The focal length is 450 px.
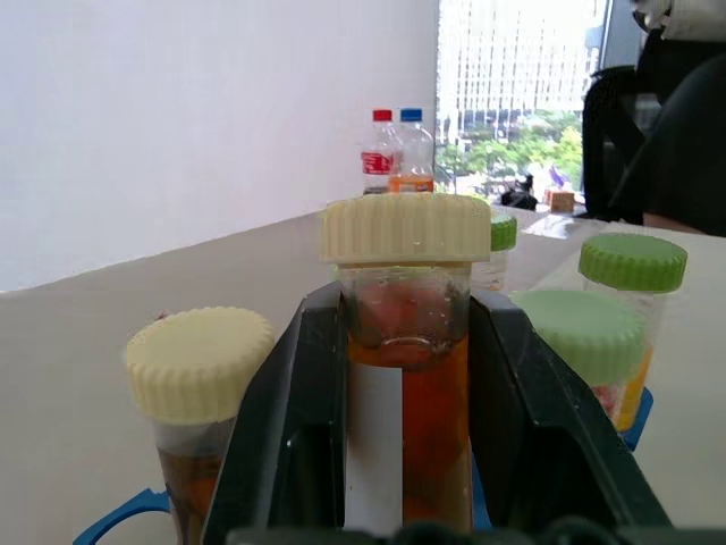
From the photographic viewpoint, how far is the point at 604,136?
3.024ft

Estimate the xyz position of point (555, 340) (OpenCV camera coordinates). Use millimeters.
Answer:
(49, 17, 114)

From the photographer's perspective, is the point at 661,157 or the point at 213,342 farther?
the point at 661,157

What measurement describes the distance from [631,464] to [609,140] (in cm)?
102.5

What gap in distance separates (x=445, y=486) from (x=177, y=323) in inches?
3.11

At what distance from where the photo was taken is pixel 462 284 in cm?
8.5

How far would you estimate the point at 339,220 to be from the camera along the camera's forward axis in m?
0.085

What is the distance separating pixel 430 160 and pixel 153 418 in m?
0.550

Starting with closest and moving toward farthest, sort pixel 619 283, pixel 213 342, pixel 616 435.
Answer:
pixel 616 435 < pixel 213 342 < pixel 619 283

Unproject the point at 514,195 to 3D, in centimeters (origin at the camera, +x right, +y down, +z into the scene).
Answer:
(37.5, -19.6, 111.0)

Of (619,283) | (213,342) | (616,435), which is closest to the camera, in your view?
(616,435)

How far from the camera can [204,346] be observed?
10.5 cm

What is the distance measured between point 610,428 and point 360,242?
0.050 m

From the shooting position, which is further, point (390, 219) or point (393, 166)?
point (393, 166)

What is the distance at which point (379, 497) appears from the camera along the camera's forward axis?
0.087 metres

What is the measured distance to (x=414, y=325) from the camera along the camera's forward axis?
0.081 metres

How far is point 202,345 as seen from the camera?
0.106 metres

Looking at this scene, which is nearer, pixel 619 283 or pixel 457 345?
pixel 457 345

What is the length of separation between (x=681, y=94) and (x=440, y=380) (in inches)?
40.52

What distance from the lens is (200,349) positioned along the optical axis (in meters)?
0.105

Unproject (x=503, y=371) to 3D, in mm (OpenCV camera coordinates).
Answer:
(22, 15, 69)

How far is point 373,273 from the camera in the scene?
85mm

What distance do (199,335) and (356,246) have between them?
0.172 feet
